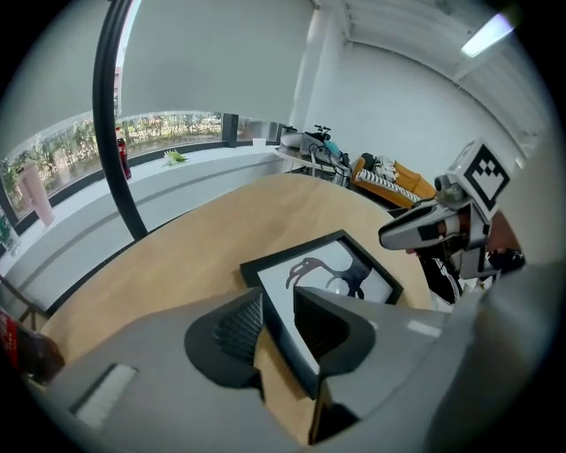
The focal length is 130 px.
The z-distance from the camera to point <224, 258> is 0.163 m.
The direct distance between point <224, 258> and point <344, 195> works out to 0.416 m.
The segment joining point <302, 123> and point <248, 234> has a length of 1.820 m.
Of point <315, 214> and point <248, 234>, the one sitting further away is point <315, 214>.
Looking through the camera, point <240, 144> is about 1.155 m away.
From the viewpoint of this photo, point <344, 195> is 0.422 m away.
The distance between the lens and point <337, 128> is 2.015 m.
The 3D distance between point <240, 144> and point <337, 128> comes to 1.943 m.
